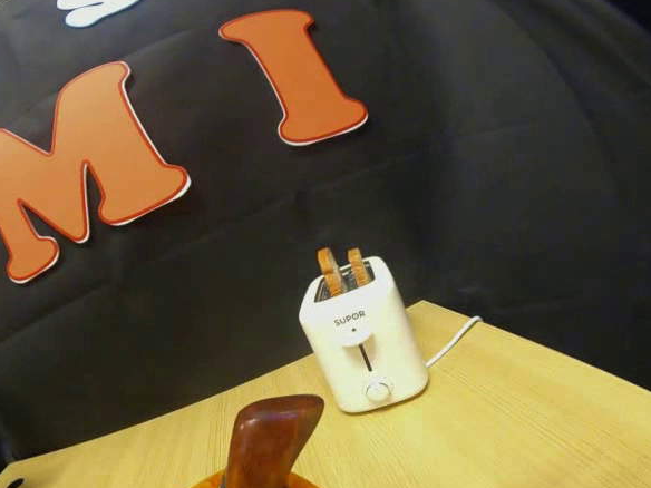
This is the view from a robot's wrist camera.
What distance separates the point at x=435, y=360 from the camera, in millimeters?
about 464 millimeters
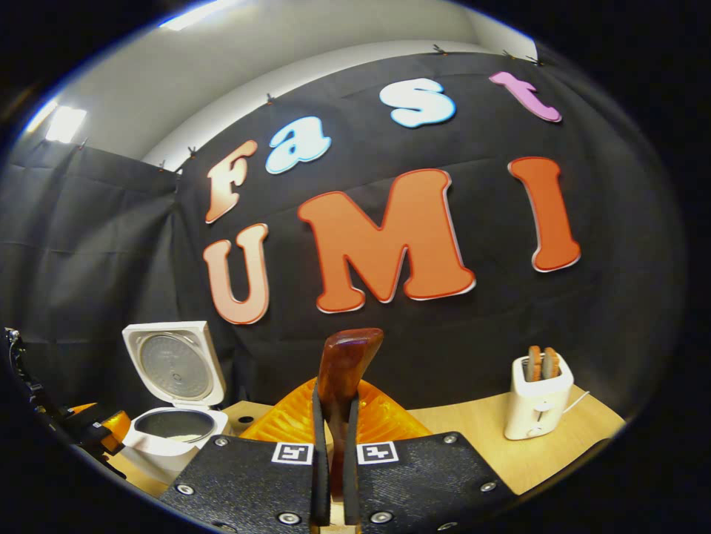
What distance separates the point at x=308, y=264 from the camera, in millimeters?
about 582 millimeters
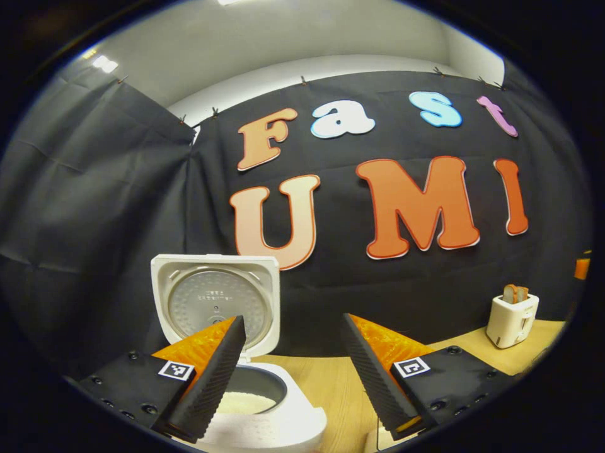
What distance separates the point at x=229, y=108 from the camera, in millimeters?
about 996 millimeters
